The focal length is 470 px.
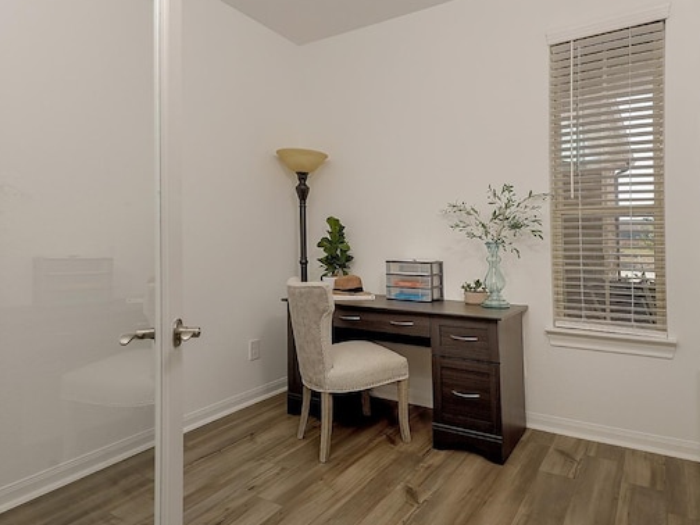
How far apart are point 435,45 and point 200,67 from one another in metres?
1.60

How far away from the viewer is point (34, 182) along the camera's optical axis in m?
0.93

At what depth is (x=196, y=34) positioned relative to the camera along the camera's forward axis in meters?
2.93

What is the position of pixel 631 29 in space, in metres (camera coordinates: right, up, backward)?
(1.52, 1.27, -2.62)

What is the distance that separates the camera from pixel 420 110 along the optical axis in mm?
3303

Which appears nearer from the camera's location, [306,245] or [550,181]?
[550,181]

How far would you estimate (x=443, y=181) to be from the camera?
3.22 metres

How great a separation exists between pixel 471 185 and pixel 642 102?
100cm

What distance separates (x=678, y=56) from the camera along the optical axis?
2.51 metres

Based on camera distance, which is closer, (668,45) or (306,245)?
(668,45)

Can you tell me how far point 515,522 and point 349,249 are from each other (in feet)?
6.67

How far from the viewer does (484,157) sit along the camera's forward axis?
10.1 ft

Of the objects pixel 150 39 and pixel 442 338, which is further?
pixel 442 338

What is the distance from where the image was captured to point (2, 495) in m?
0.87

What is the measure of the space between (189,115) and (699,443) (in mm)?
3380

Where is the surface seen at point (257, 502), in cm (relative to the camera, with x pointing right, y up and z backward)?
(-42, -107, -208)

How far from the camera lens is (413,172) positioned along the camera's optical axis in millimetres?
3336

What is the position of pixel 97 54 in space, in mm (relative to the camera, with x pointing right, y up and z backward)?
(-614, 505, -1088)

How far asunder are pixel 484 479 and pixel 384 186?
2.01 metres

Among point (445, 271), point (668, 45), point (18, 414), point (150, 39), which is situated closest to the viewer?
point (18, 414)

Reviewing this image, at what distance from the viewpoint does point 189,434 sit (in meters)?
2.81

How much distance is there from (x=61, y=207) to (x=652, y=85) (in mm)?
2863

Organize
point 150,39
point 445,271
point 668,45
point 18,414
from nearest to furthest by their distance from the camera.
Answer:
point 18,414 < point 150,39 < point 668,45 < point 445,271
